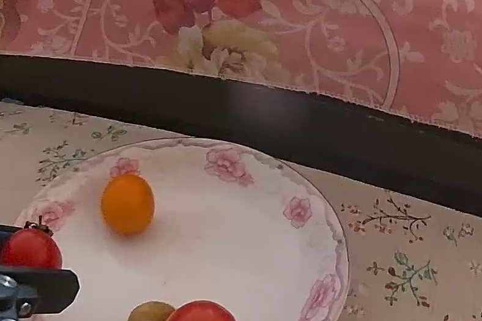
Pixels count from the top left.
If the orange fruit seen at (128, 197) were pushed a little toward the left edge of the frame, would it get farther from the centre?
yes

If the image were mirrored left to right before planning, on which side, right or left, would the orange fruit seen at (128, 197) appear?
right

